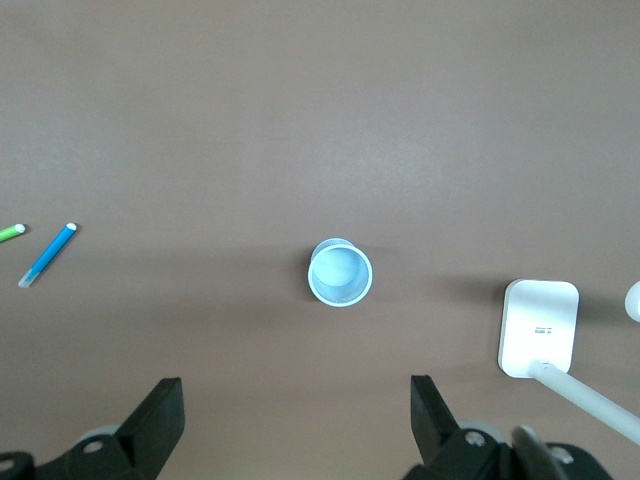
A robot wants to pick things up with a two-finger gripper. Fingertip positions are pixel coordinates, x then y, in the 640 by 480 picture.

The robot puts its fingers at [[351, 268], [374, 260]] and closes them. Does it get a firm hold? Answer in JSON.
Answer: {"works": true}

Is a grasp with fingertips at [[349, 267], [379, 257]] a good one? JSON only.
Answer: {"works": true}

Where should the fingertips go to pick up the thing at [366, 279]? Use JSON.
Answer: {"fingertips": [[310, 251], [331, 306]]}

